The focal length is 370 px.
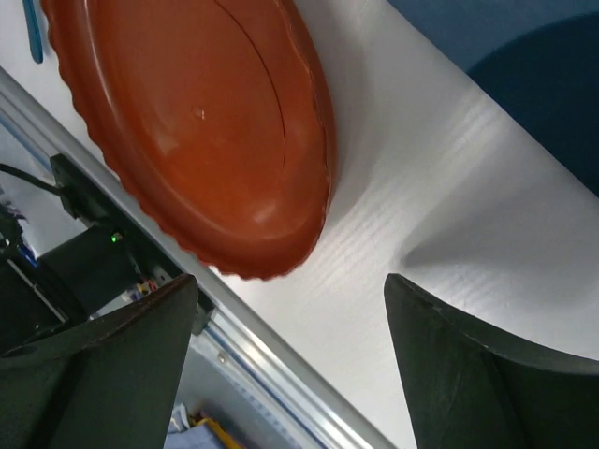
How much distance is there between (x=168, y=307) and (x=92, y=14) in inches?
6.31

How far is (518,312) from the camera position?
0.13m

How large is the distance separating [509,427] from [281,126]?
120 mm

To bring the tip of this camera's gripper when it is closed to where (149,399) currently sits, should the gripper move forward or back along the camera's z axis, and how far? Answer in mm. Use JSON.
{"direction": "back", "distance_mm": 50}

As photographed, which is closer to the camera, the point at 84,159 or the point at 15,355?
the point at 15,355

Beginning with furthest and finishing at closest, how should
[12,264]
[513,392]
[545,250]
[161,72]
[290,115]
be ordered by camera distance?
1. [12,264]
2. [161,72]
3. [290,115]
4. [545,250]
5. [513,392]

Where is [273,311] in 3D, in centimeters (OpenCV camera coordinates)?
(-1.7, 5.5, 24.2)

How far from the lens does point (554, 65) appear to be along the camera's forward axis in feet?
0.27

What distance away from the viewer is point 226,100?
0.16 metres

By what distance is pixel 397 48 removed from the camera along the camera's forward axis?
10.2 cm

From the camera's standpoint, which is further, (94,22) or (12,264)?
(12,264)

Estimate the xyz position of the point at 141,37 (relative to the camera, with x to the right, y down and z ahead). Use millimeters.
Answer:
(-73, -88, 169)

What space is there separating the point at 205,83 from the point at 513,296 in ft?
0.48

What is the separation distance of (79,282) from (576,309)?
1.005ft

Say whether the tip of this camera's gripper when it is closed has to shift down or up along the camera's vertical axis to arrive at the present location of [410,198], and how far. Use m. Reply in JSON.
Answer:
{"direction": "up", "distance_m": 0.030}

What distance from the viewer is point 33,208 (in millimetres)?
522

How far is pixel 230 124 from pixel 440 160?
0.307ft

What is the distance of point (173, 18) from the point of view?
0.15 m

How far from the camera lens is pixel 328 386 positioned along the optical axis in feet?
0.85

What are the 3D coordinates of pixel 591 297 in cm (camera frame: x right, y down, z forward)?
(8.7, 2.1, 10.8)

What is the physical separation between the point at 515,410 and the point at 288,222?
127 millimetres

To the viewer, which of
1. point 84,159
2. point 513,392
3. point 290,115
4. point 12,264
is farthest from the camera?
point 84,159

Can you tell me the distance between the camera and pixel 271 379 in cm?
31.1

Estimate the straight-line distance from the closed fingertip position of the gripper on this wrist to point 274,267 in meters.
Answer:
0.04

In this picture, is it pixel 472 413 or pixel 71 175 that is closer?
pixel 472 413

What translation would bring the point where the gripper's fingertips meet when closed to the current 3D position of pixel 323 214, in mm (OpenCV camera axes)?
(13, -25, 1)

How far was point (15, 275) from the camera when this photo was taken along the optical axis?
9.93 inches
